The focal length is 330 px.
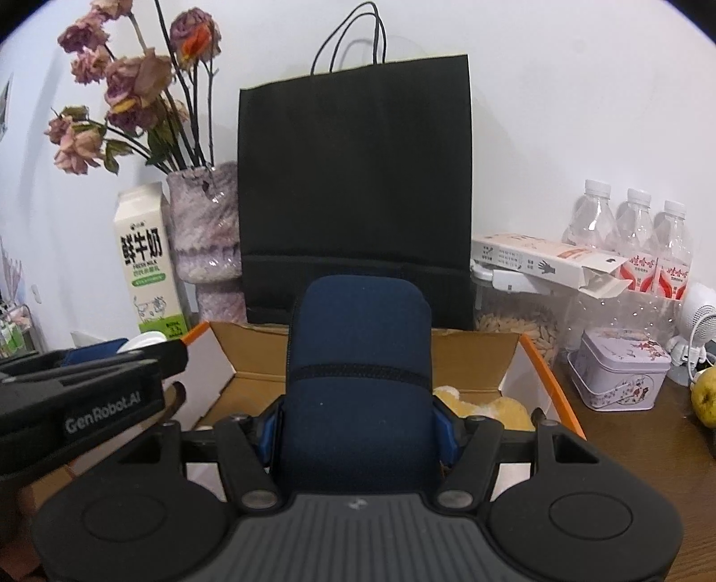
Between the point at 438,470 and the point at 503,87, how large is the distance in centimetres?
40.4

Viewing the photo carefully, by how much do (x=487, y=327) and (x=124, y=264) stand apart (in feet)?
1.474

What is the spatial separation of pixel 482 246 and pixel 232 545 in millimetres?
314

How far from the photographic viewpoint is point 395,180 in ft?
0.914

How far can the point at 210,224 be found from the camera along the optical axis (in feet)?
1.159

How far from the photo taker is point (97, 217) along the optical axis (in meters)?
0.588

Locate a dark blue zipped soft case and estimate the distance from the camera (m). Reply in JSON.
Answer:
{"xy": [358, 358], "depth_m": 0.125}

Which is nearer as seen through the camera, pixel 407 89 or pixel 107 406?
pixel 107 406

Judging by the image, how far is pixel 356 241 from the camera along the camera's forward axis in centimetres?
31.6

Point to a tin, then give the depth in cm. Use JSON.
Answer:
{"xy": [622, 376], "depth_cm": 24.9}

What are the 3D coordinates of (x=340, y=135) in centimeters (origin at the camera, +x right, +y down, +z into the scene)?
(-1.7, -17.6, 27.9)

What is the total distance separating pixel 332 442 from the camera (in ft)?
0.340

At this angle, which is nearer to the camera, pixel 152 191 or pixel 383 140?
pixel 383 140

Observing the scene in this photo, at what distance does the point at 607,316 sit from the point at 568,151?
201mm

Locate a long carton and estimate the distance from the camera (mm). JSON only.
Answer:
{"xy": [546, 260], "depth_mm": 249}

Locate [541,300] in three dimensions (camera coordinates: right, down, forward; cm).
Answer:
(17.7, -2.2, 28.8)

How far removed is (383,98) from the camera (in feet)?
0.819

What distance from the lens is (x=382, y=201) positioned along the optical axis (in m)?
0.291

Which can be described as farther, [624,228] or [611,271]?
[624,228]

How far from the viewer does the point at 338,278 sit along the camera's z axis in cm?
15.6

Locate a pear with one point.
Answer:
(705,399)
